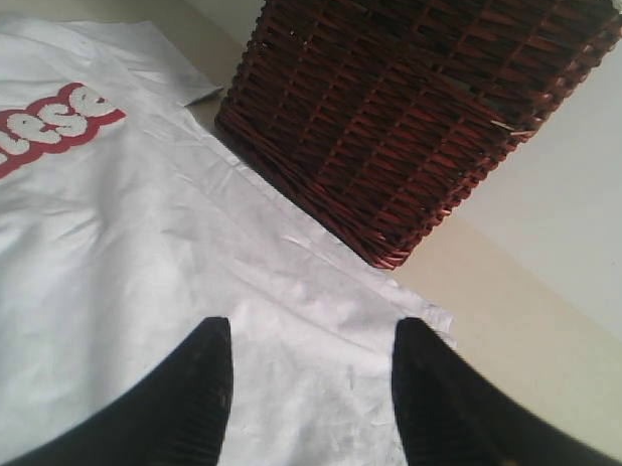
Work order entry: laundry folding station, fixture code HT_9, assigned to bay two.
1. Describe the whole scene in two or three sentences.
A white garment with a red and white printed design is spread out on a pale, light-coloured surface. A dark reddish-brown woven basket sits beyond it at the top of the view. Two dark gripper fingers reach in from the bottom edge.
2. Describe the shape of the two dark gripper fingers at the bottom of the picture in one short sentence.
They are upright prongs with rounded tips that widen towards the bottom.
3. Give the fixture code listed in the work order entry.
HT_9
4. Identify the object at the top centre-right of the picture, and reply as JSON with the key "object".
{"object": "woven basket"}
5. From the T-shirt at (x=142, y=213), how far is point (x=402, y=407), in meters? Tell me briefly.
The distance is about 0.342 m.
